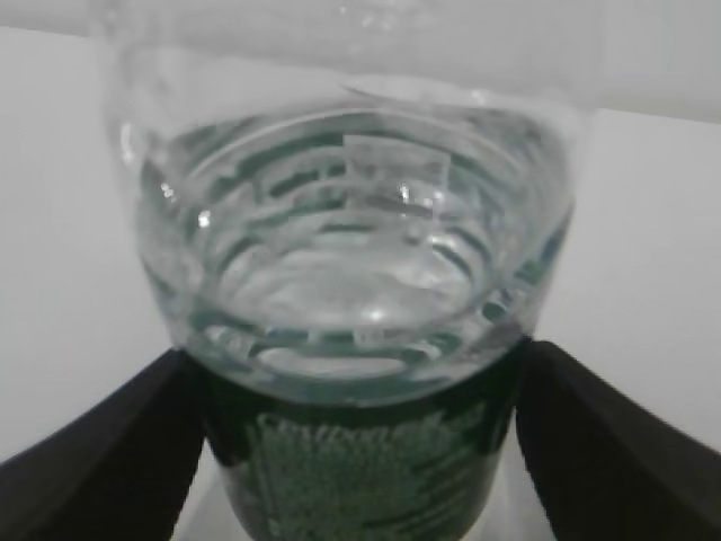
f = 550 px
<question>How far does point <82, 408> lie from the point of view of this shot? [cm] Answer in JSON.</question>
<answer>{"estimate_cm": 15.4}</answer>
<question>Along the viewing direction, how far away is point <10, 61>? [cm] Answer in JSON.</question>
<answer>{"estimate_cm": 34.5}</answer>
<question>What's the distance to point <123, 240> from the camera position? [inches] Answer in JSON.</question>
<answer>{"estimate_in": 8.3}</answer>
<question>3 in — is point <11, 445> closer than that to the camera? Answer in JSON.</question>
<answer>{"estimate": false}</answer>
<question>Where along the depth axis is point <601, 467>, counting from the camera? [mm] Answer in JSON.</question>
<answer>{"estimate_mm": 86}</answer>
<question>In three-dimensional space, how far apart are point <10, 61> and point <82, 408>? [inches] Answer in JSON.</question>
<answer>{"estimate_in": 11.3}</answer>
